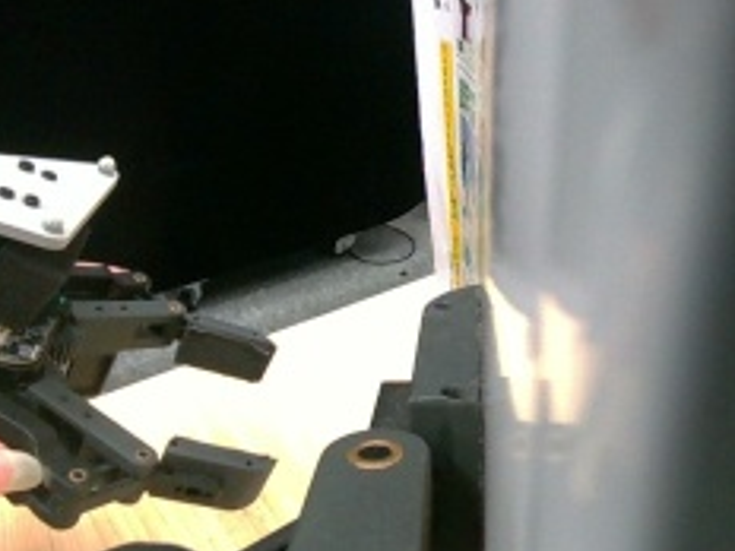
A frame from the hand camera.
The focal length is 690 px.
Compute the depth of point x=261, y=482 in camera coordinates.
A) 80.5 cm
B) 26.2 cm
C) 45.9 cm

B

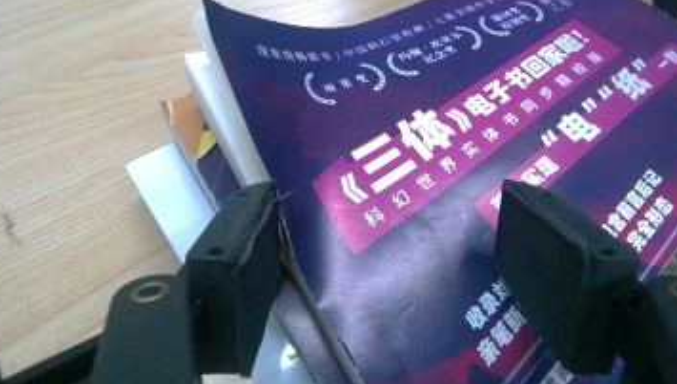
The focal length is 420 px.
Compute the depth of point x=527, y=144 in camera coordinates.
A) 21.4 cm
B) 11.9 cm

B

